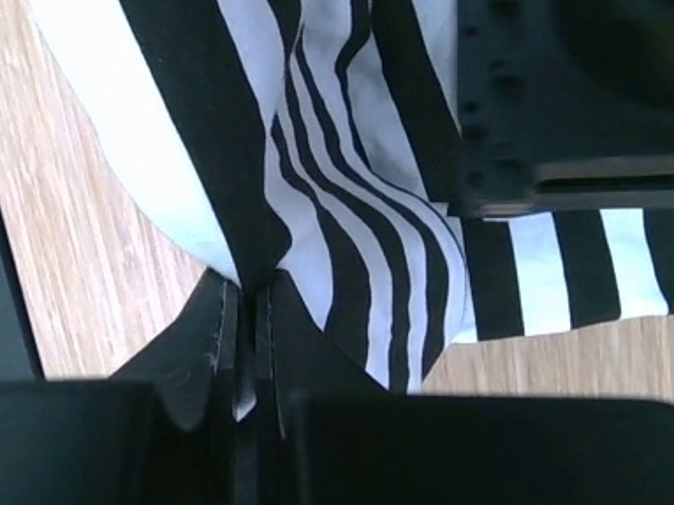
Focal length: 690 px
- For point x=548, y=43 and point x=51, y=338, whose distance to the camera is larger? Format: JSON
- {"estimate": "point x=51, y=338"}
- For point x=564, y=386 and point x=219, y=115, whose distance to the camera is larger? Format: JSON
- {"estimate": "point x=564, y=386"}
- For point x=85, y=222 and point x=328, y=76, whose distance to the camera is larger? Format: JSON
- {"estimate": "point x=85, y=222"}
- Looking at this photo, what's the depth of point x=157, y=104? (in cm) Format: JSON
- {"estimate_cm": 12.3}
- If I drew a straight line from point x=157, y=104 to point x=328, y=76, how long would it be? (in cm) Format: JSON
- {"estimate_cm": 14.0}
